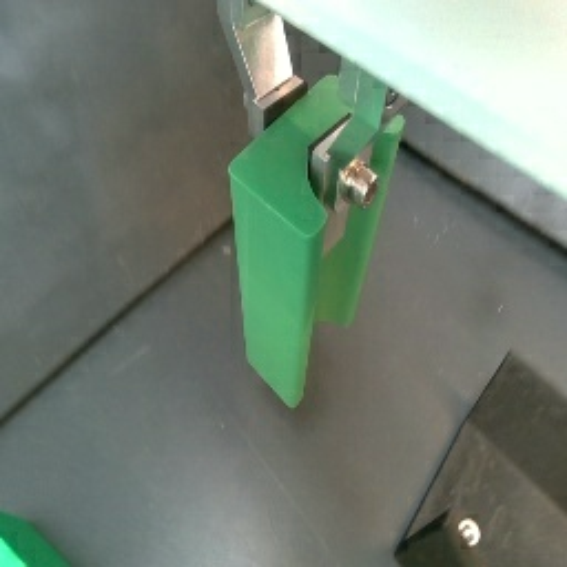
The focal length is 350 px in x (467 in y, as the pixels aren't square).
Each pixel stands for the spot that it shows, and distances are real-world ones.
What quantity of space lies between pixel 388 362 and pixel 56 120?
0.839 ft

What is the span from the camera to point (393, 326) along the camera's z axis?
0.825 ft

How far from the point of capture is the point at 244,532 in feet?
0.638

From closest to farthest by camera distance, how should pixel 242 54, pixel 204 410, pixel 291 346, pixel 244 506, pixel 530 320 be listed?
pixel 242 54
pixel 291 346
pixel 244 506
pixel 204 410
pixel 530 320

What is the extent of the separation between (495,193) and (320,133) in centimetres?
23.4

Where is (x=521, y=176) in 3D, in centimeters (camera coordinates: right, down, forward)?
(20.1, -6.8, 28.3)

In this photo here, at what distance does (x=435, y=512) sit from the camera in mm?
190

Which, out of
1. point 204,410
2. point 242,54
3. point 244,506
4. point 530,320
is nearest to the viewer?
point 242,54

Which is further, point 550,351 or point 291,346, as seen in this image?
point 550,351

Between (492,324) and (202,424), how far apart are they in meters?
0.211

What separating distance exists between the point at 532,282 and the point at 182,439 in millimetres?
272

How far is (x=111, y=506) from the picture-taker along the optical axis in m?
0.202

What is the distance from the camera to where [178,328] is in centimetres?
25.6

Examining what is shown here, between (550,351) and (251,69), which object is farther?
(550,351)

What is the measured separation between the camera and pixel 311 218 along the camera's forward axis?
0.118 meters

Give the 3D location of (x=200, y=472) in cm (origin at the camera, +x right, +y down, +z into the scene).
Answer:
(-4.6, 8.5, 20.9)

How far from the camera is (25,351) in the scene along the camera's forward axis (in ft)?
0.740

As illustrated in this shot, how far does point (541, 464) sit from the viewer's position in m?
0.192

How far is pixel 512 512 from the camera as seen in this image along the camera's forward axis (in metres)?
0.189

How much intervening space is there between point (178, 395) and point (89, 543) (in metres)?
0.077

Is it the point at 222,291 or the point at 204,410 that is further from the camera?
the point at 222,291

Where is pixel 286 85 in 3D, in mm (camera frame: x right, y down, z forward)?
(4, -62, 142)

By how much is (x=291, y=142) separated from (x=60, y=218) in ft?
0.595
